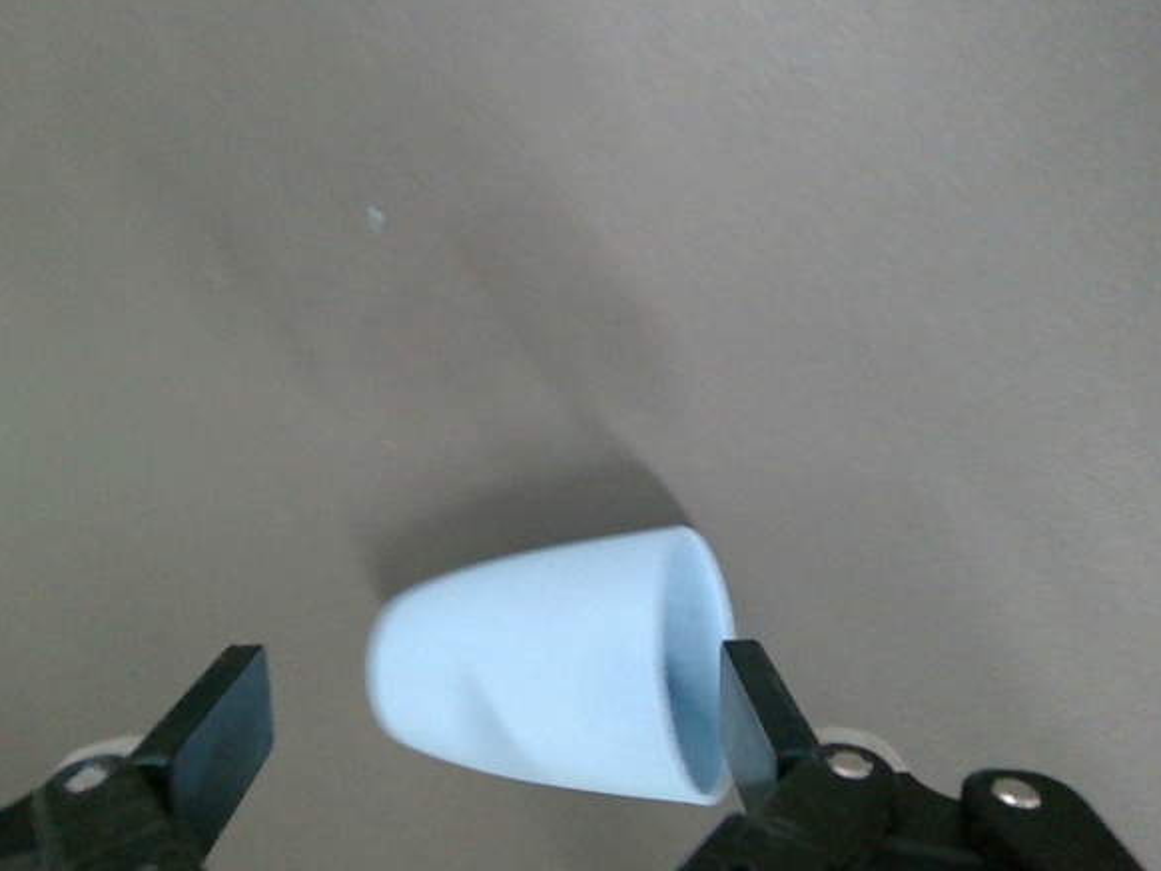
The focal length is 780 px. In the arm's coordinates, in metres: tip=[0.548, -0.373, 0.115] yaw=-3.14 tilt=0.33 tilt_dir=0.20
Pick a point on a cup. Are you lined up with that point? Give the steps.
Cup: pixel (551, 666)
Where the gripper would land: (583, 579)
Offset right in the image: about -0.005 m
Offset up in the image: about -0.021 m
Image right, in the arm's axes = (cos(yaw), sin(yaw)) = (cos(-3.14), sin(-3.14)) = (-1.000, -0.002)
Image up, in the arm's axes = (-sin(yaw), cos(yaw)) = (0.002, -1.000)
Move = offset right * image right + offset up * image up = -0.005 * (-1.000, -0.002) + (-0.021) * (0.002, -1.000) = (0.005, 0.021) m
Target = tip + move = (0.548, -0.373) + (0.005, 0.021) = (0.553, -0.352) m
Distance to move = sqrt(0.005^2 + 0.021^2) = 0.022 m
Lined up (within 0.02 m)? 0.022 >= 0.02, so no
